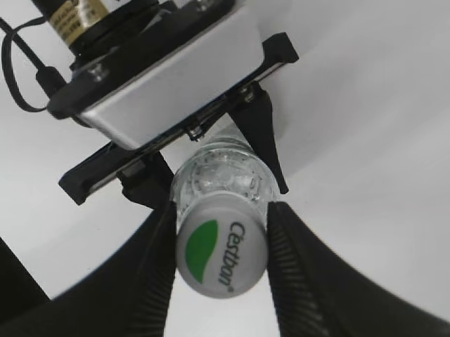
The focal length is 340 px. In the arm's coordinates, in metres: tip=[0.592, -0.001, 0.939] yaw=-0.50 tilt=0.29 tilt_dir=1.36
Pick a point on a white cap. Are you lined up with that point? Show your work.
White cap: pixel (222, 250)
Where the gripper would land: (223, 227)
Offset right in the picture ≈ 0.000 m
Offset up in the picture ≈ -0.001 m
Picture right, in the arm's axes = (cos(yaw), sin(yaw)) = (cos(-0.50), sin(-0.50)) = (0.878, -0.479)
Picture up, in the arm's axes = (-sin(yaw), cos(yaw)) = (0.479, 0.878)
Move = offset right × picture right + offset up × picture up = 0.000 × (0.878, -0.479) + (-0.001) × (0.479, 0.878) = (0.000, -0.001) m
Target = tip + move = (0.592, -0.001) + (0.000, -0.001) = (0.592, -0.002) m
Distance to move = √(0.000² + (-0.001)²) = 0.001 m
Lined up (within 0.02 m)? 0.001 < 0.02, so yes
